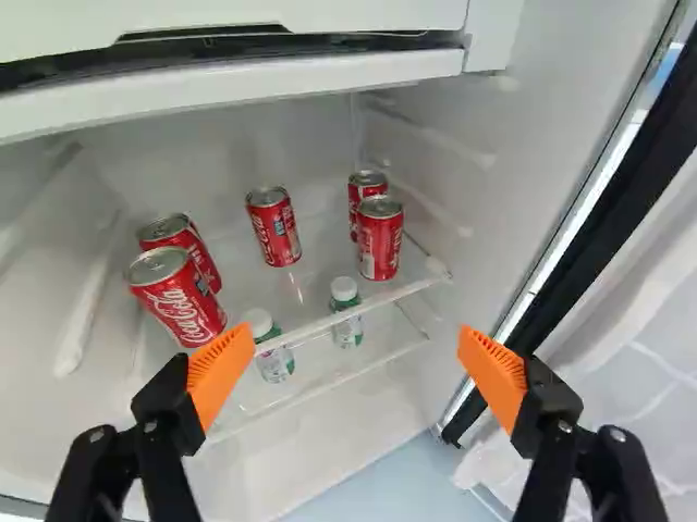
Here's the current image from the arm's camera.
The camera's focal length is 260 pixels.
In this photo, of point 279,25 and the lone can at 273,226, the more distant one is the lone can at 273,226.
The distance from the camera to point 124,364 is 0.262 metres.
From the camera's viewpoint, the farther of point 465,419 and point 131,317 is point 465,419.
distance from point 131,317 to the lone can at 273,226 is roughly 0.192 metres
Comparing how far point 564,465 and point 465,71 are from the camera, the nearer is point 564,465.
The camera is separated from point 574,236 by 0.216 metres.
